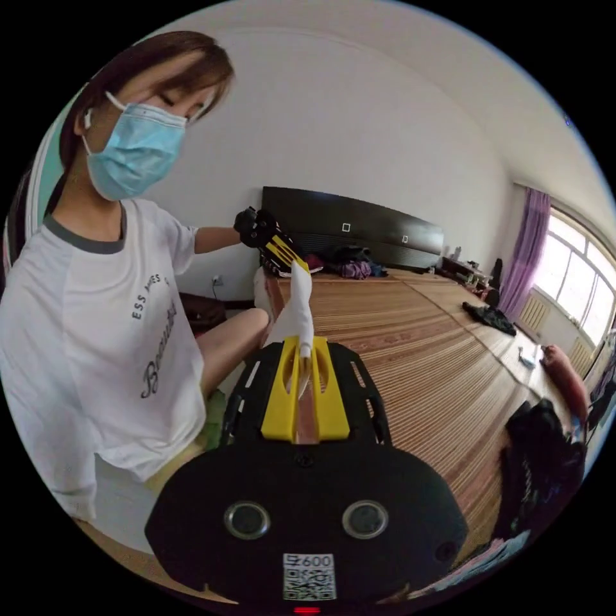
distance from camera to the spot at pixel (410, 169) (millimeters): 2040
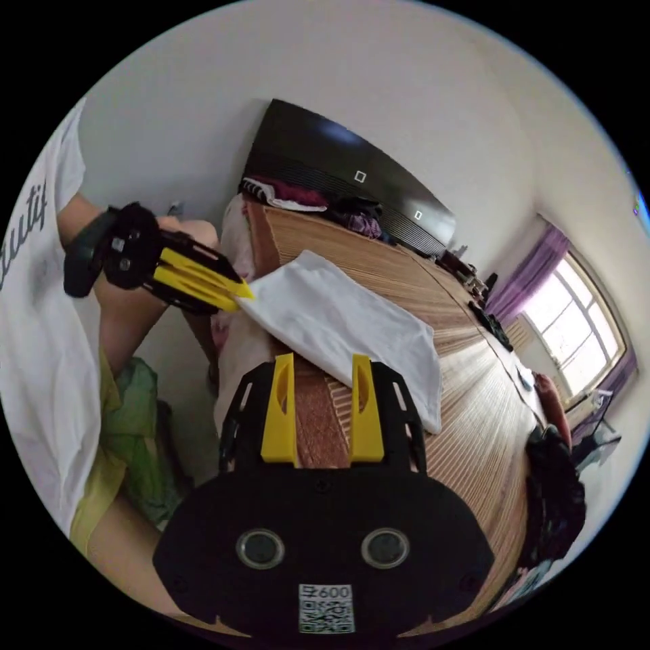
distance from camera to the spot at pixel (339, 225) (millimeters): 1369
